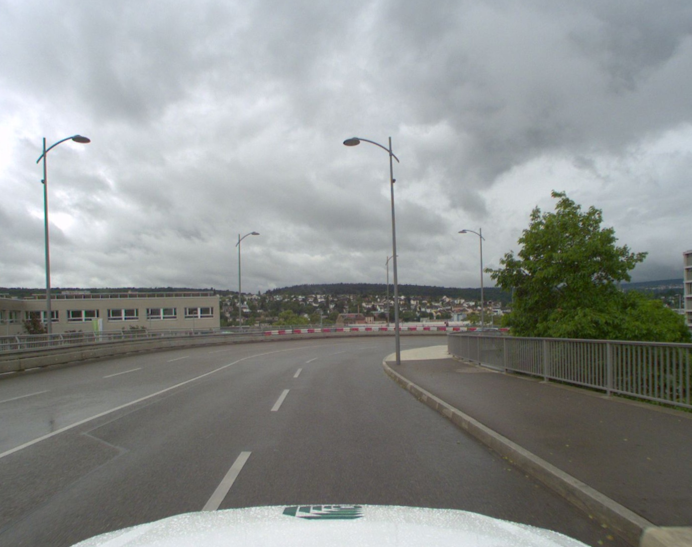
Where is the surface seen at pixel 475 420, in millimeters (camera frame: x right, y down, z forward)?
(1890, 2135, 7041)

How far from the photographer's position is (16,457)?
5.32m

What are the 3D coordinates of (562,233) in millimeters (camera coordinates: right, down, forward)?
(5709, -1004, 13366)

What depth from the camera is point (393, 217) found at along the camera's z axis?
18.7 metres

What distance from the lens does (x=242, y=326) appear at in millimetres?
37209

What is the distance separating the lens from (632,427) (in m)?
6.15

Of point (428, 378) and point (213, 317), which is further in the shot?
point (213, 317)

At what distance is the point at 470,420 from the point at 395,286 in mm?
11613

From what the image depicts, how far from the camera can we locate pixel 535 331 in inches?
545

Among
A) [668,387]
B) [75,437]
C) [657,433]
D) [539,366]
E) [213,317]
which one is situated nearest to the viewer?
[657,433]

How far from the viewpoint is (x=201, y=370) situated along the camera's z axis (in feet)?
54.7

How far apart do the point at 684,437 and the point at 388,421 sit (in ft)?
12.5

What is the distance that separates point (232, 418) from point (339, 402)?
8.40 ft

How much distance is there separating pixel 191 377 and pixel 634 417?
11712 millimetres

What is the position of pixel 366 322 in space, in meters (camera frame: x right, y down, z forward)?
(2.10, 5.12, 50.30)

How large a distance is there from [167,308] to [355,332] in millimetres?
29840

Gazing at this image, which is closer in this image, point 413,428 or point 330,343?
point 413,428

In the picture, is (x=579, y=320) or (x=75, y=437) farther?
(x=579, y=320)

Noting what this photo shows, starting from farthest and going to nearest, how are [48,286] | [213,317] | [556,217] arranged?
[213,317] → [48,286] → [556,217]

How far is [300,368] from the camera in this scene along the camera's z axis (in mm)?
17674

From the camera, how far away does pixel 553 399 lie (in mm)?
8653

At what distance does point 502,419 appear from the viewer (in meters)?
6.94

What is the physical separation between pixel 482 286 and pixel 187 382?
1095 inches
